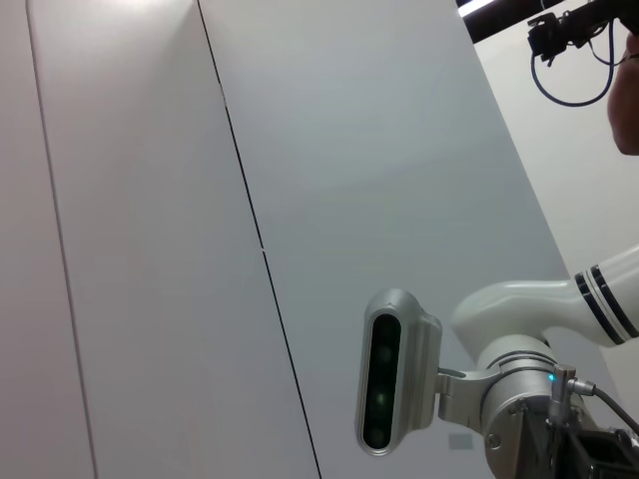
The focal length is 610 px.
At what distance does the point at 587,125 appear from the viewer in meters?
1.790

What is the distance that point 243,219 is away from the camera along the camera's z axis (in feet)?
2.965

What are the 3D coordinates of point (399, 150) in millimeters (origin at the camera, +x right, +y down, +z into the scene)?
(123, -131, 862)

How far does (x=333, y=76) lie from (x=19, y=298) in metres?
0.570

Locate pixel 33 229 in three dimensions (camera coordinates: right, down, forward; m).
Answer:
(-0.244, -0.011, 0.536)

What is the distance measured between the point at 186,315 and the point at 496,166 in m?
0.453

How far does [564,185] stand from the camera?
1797 millimetres

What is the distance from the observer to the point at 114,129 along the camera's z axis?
70.1 cm

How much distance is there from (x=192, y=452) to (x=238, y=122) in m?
0.517

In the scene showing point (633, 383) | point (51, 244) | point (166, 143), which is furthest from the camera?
point (633, 383)

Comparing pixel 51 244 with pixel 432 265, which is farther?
pixel 432 265

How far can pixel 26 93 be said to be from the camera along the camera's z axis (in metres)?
0.594

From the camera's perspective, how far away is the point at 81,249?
0.582 meters

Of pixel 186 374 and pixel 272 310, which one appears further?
pixel 272 310

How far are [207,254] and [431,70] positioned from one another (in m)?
0.406

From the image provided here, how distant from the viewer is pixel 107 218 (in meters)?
0.632

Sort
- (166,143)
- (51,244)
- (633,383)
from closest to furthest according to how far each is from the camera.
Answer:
(51,244)
(166,143)
(633,383)

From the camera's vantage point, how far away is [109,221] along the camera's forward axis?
63.4 centimetres

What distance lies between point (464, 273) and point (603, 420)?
251mm

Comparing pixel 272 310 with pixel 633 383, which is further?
pixel 633 383

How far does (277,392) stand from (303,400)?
62 mm

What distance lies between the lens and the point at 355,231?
86.6 cm

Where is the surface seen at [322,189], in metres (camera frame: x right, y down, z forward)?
(0.015, -0.078, 0.889)
